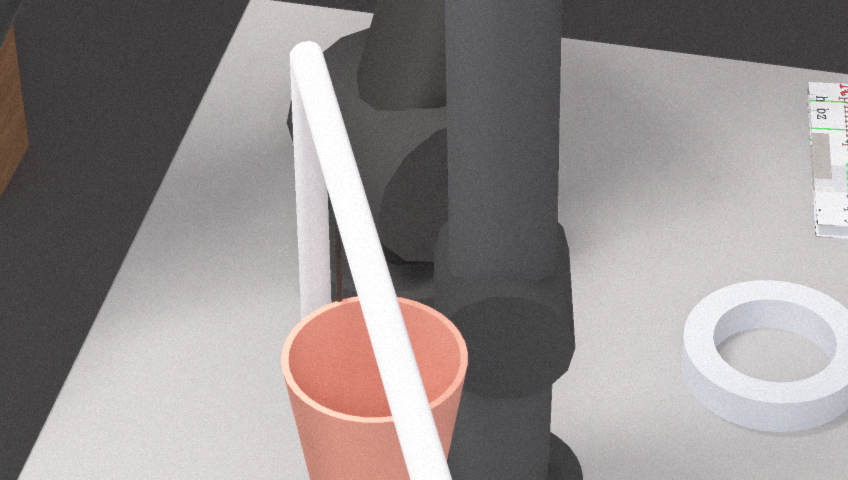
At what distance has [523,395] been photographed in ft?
4.376

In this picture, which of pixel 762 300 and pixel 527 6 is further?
pixel 762 300

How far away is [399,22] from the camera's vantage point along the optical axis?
1.481 meters

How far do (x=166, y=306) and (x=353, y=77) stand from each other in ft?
0.645

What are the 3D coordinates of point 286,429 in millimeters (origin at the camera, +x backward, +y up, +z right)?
(-1506, -115, -83)

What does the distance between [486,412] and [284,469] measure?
0.173 meters

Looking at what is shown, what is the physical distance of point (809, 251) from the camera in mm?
1633

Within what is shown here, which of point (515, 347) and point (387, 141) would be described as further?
point (387, 141)

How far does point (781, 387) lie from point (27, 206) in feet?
5.815

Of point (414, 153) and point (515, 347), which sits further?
point (414, 153)

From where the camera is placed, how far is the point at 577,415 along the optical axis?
1.515 meters

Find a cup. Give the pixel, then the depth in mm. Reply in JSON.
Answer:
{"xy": [355, 387], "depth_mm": 1103}

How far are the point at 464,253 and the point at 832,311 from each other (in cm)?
34.7

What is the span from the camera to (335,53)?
1550 mm

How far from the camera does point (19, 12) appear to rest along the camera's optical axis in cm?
344.0

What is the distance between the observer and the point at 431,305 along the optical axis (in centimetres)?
155.6

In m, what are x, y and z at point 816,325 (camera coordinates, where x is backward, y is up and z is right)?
(-1.555, -0.054, 0.246)

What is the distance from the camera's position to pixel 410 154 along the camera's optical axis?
1.482 metres
